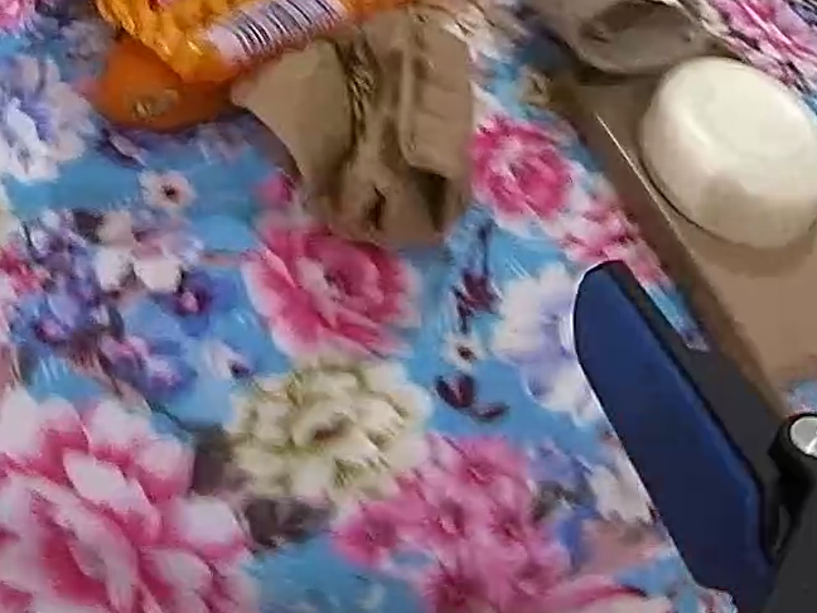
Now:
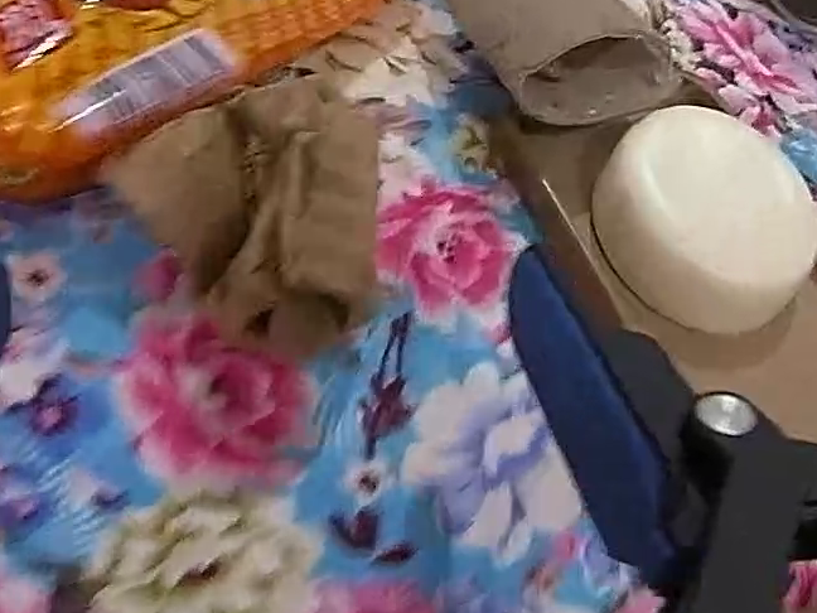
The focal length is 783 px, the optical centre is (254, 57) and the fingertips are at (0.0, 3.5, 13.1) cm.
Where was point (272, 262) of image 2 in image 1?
[390, 150]
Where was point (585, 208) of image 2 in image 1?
[635, 142]
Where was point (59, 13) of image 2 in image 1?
out of view
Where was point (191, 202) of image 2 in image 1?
[309, 118]
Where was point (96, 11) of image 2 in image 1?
out of view
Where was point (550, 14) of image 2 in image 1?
out of view
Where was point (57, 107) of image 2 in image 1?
[200, 37]
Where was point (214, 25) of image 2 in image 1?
out of view
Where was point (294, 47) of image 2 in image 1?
[386, 1]
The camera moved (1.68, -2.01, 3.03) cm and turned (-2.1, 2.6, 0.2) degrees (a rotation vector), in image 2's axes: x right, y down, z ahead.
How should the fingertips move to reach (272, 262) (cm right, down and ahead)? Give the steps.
In image 1: (390, 150)
Lens distortion: small
With the camera's turn undone = (390, 150) rotated by (2.1, -2.6, -0.2) degrees = (353, 120)
Shift in y = 120 - 262 = -142 px
Pixels from centre = 120 - 57 = 63 px
Depth = (focal length * move down - pixels from centre * move ahead) / shift = (783 * (-2.01) - 63 * 3.03) / (-142) = (-1573.83 - 190.89) / (-142) = -1764.72 / (-142) = 12.4 cm
Right of the camera = (x - centre x) * depth / focal length = (272 - 254) * 12.4 / 783 = 0.3 cm
Down from the camera = (y - centre y) * depth / focal length = (262 - 57) * 12.4 / 783 = 3.2 cm
From the fingertips = (right, down, depth) - fingertips = (0.3, 3.2, 12.4) - (0.0, 3.5, 13.1) = (0.3, -0.3, -0.7) cm
Would closing now pinch that exact spot? yes
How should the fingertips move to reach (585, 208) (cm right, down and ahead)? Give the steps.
In image 1: (635, 142)
Lens distortion: large, but it mostly cancels out here
With the camera's turn undone = (635, 142) rotated by (2.1, -2.6, -0.2) degrees = (591, 110)
Shift in y = 110 - 208 = -98 px
Pixels from centre = 110 - 57 = 53 px
Depth = (focal length * move down - pixels from centre * move ahead) / shift = (783 * (-2.01) - 53 * 3.03) / (-98) = (-1573.83 - 160.59) / (-98) = -1734.42 / (-98) = 17.7 cm
Right of the camera ≈ 8.1 cm
Down from the camera ≈ 3.7 cm
From the fingertips = (right, down, depth) - fingertips = (8.1, 3.7, 17.7) - (0.0, 3.5, 13.1) = (8.1, 0.2, 4.6) cm
Would closing now pinch that exact spot? no
